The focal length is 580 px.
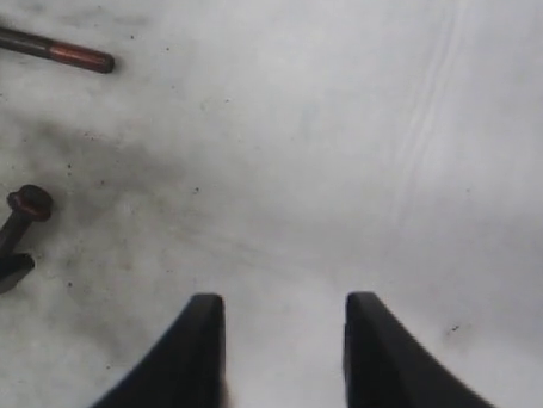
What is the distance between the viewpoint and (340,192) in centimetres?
26.5

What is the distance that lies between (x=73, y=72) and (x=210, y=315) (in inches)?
8.31

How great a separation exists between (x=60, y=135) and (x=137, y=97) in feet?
0.140

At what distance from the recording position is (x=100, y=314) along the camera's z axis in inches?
11.31

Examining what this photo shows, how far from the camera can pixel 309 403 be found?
27.5 cm

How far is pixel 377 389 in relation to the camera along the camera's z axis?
9.1 centimetres

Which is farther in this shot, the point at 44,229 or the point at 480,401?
the point at 44,229

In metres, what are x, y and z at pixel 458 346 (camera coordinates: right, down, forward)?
(0.083, 0.063, 0.262)

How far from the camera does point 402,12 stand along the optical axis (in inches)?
10.00

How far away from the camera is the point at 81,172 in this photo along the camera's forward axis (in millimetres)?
283

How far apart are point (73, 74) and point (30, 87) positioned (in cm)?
2.3

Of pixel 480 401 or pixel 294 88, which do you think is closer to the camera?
pixel 480 401

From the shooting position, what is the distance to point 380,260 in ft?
0.868

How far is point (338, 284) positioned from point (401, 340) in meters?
0.174

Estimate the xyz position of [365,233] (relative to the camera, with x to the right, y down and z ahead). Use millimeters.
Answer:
(43, 13, 265)

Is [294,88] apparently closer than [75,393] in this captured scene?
Yes

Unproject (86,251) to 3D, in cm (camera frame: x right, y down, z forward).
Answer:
(-8.9, 2.3, 28.6)

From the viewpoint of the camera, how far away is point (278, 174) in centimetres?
26.8

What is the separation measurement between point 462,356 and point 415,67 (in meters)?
0.130

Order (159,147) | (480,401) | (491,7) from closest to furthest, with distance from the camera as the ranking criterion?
(480,401) < (491,7) < (159,147)

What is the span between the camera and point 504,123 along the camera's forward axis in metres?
0.252

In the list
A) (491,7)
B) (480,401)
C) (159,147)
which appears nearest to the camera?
(480,401)
